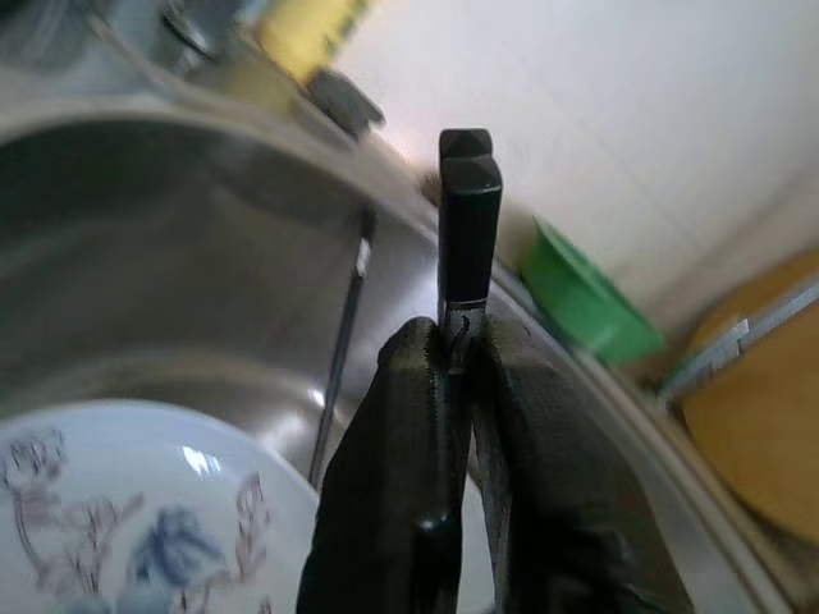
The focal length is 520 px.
**Next: overall length of the black handle @ x=470, y=173. Measure in cm.**
3 cm

